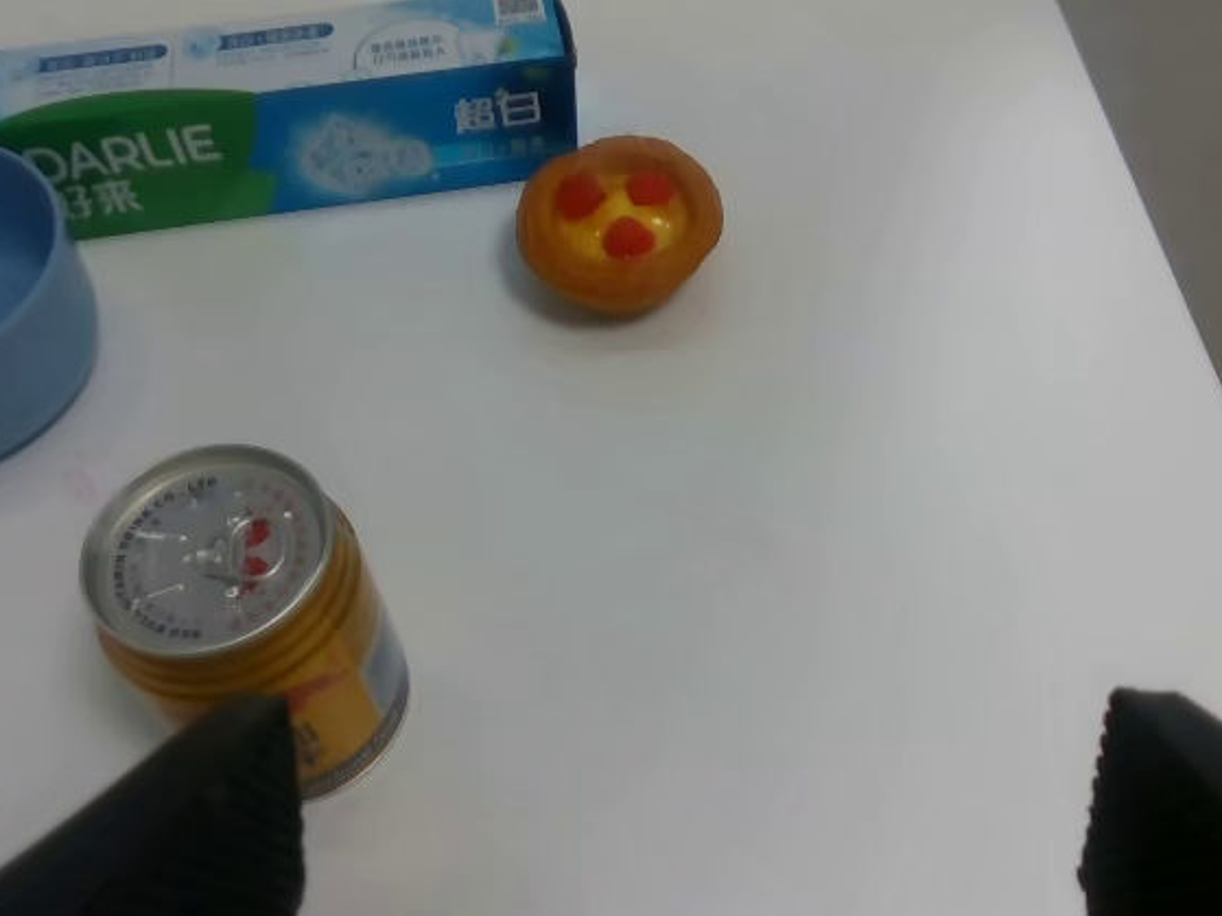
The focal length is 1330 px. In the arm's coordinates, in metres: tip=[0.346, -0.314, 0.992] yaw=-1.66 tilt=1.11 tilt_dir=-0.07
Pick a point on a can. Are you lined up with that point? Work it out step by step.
Can: pixel (241, 608)
Spot straight below the gripper: below the image
Offset right in the image ≈ -0.104 m
Offset up in the image ≈ 0.127 m
Image right, in the arm's axes = (cos(yaw), sin(yaw)) = (cos(-1.66), sin(-1.66)) = (-0.089, -0.996)
Image up, in the arm's axes = (-sin(yaw), cos(yaw)) = (0.996, -0.089)
Move = offset right × image right + offset up × image up = -0.104 × (-0.089, -0.996) + 0.127 × (0.996, -0.089) = (0.136, 0.092) m
Target = tip + move = (0.346, -0.314) + (0.136, 0.092) = (0.482, -0.222) m
Length of the move = √(0.136² + 0.092²) = 0.164 m
Lined up (within 0.02 m)? 0.164 ≥ 0.02, so no
